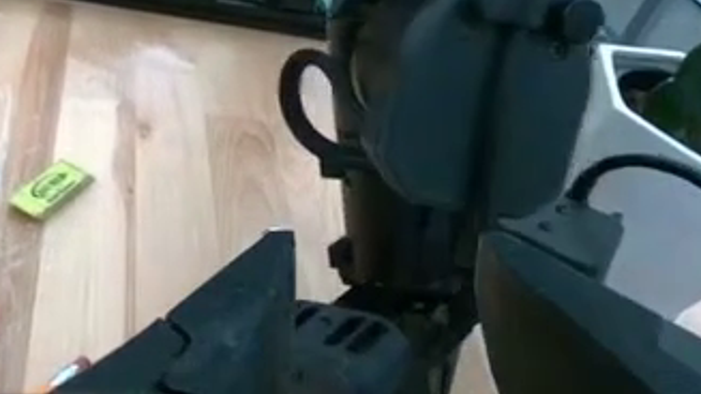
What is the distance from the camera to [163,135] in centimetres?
44.0

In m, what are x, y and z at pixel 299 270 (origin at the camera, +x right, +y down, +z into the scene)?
(-0.030, 0.041, 0.396)

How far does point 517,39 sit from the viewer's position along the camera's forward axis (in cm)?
19.1

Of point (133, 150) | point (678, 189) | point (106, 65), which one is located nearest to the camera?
point (678, 189)

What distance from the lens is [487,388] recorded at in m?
0.380

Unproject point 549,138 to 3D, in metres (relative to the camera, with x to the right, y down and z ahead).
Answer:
(0.058, -0.018, 0.205)

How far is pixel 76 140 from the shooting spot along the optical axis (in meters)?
0.409

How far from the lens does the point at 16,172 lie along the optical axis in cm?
37.6

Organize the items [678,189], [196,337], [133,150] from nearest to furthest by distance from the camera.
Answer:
1. [196,337]
2. [678,189]
3. [133,150]

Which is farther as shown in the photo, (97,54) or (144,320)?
(97,54)

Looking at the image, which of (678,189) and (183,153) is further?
(183,153)

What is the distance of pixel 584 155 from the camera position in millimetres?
404

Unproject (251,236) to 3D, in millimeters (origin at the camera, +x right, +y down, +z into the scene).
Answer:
(-58, 22, 402)

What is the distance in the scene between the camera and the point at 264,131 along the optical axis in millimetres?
478

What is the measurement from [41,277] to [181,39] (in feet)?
0.829

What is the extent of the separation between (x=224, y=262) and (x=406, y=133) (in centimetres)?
21.2

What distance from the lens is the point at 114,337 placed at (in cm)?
32.5

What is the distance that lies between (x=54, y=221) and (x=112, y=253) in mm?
36

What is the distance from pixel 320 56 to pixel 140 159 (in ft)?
0.634

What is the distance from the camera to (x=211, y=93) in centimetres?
49.1

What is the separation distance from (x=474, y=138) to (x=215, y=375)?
0.489 feet

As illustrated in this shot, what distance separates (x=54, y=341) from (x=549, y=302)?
11.23 inches

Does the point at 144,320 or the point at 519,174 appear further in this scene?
the point at 144,320
